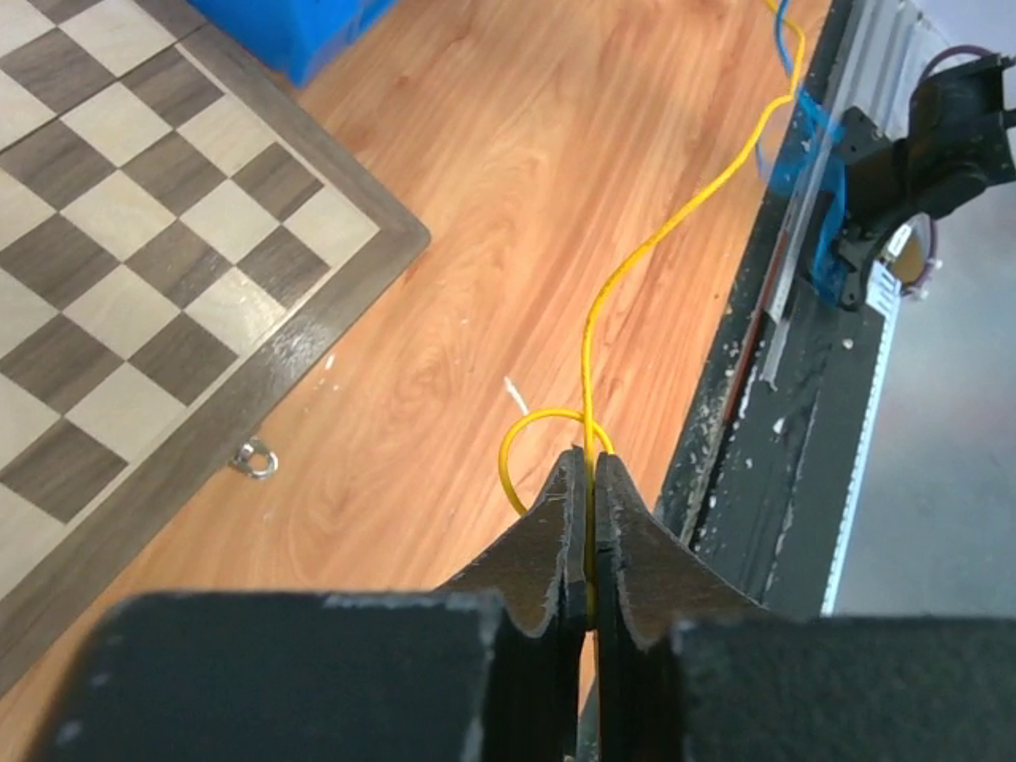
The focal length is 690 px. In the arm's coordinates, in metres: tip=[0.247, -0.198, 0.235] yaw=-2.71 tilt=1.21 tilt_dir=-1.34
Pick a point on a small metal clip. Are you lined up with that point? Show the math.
Small metal clip: at (254, 451)
Spot straight below the gripper: (373, 524)
Error right in the picture: about -0.058 m
Error up in the picture: about 0.031 m
Picture right, in the arm's axes = (cos(yaw), sin(yaw)) = (cos(-2.71), sin(-2.71)) = (-0.908, -0.418)
Picture up, in the arm's axes = (-sin(yaw), cos(yaw)) = (0.418, -0.908)
Move = error right * picture right + error up * picture up = -0.058 * (-0.908, -0.418) + 0.031 * (0.418, -0.908) = (0.066, -0.004) m
Goal = tip + move = (0.247, -0.198) + (0.066, -0.004) = (0.313, -0.202) m
Length of the move = sqrt(0.066^2 + (-0.004)^2) = 0.066 m
Lined up (within 0.02 m)? 0.066 >= 0.02, so no
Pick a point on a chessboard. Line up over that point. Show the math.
Chessboard: at (161, 242)
Spot straight below the gripper: (373, 524)
Error right in the picture: about -0.108 m
Error up in the picture: about 0.115 m
Picture right, in the arm's axes = (cos(yaw), sin(yaw)) = (cos(-2.71), sin(-2.71)) = (-0.908, -0.418)
Picture up, in the arm's axes = (-sin(yaw), cos(yaw)) = (0.418, -0.908)
Move = error right * picture right + error up * picture up = -0.108 * (-0.908, -0.418) + 0.115 * (0.418, -0.908) = (0.146, -0.059) m
Goal = tip + move = (0.247, -0.198) + (0.146, -0.059) = (0.393, -0.257) m
Length of the move = sqrt(0.146^2 + (-0.059)^2) = 0.157 m
Lined up before the move (within 0.02 m)? 0.157 >= 0.02, so no
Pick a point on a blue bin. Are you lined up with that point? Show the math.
Blue bin: at (296, 32)
Spot straight below the gripper: (373, 524)
Error right in the picture: about -0.068 m
Error up in the picture: about 0.215 m
Picture right, in the arm's axes = (cos(yaw), sin(yaw)) = (cos(-2.71), sin(-2.71)) = (-0.908, -0.418)
Picture up, in the arm's axes = (-sin(yaw), cos(yaw)) = (0.418, -0.908)
Move = error right * picture right + error up * picture up = -0.068 * (-0.908, -0.418) + 0.215 * (0.418, -0.908) = (0.152, -0.167) m
Goal = tip + move = (0.247, -0.198) + (0.152, -0.167) = (0.399, -0.365) m
Length of the move = sqrt(0.152^2 + (-0.167)^2) = 0.226 m
Lined up (within 0.02 m)? 0.226 >= 0.02, so no
